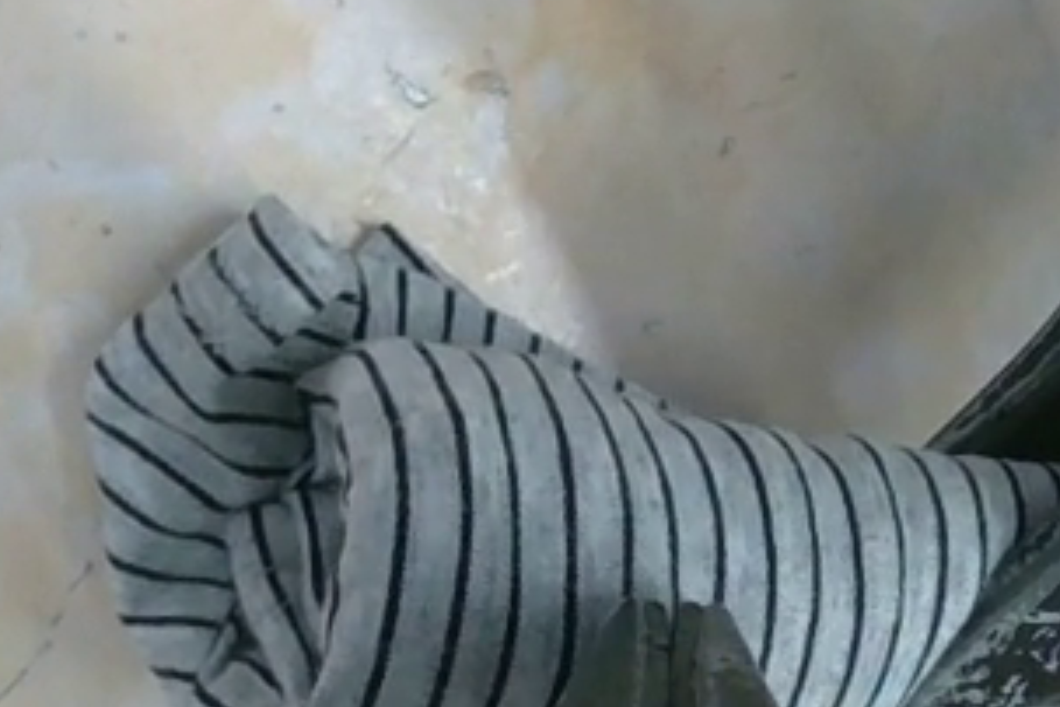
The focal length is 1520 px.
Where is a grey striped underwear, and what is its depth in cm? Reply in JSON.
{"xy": [404, 491], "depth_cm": 14.4}
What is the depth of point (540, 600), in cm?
14.7
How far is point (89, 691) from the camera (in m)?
0.18
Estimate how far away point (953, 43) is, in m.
0.23
